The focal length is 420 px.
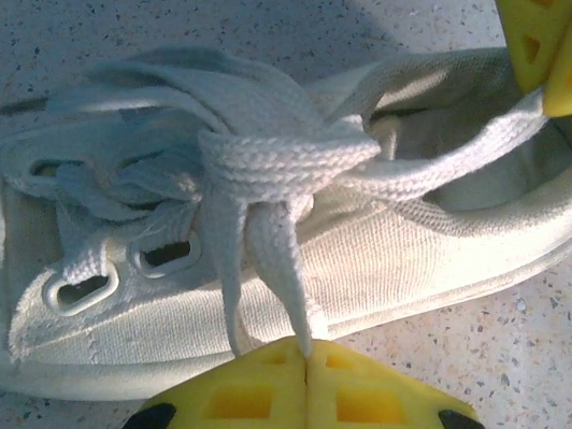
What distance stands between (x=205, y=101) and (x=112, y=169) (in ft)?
0.183

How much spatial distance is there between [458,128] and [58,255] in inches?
5.38

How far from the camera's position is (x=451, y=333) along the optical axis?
0.539ft

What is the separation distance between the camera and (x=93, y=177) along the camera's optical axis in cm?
11.9

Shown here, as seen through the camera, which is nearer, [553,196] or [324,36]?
[553,196]

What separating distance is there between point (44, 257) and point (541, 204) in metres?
0.138

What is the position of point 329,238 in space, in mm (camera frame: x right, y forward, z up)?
(10, 95, -5)

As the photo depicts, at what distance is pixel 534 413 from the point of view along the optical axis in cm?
15.6

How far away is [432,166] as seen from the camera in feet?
0.273

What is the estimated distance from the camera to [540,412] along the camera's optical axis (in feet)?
0.511

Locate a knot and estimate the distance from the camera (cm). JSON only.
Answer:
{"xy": [281, 159], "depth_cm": 7.1}

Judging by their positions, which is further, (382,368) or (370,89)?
(370,89)

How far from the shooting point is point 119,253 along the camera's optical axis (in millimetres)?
117

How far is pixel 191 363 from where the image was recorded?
0.125 metres

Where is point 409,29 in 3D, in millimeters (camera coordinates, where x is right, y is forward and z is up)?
(61, 204, 92)

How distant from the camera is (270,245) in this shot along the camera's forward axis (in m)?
0.078

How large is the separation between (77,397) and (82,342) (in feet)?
0.070
